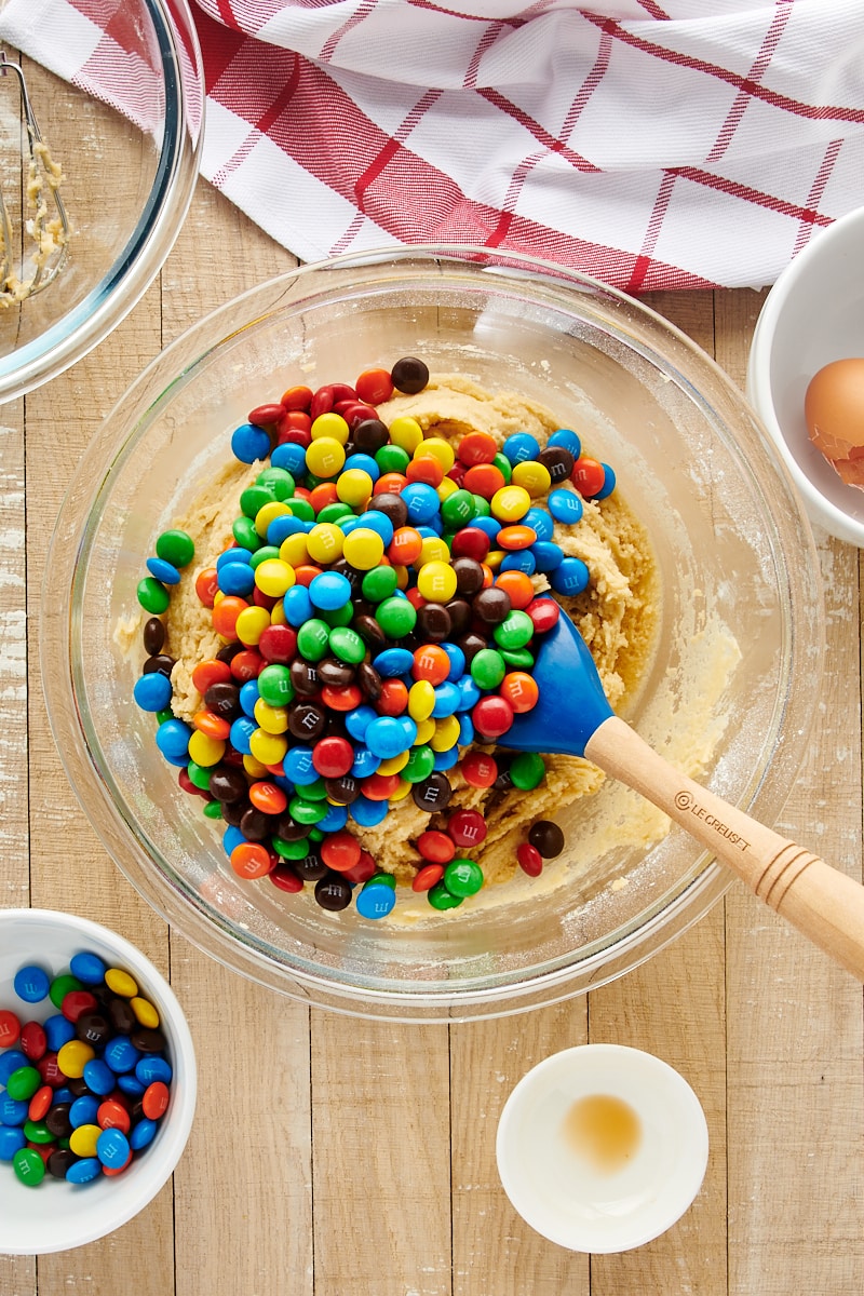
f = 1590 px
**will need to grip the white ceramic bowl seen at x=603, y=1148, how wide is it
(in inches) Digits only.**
3.0

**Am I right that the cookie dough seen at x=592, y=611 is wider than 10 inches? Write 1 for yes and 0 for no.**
0

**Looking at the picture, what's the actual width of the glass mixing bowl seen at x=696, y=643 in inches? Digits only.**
10.4

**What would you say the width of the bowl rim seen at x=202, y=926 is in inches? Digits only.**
10.1

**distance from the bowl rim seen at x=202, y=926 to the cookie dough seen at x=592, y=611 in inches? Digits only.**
6.7

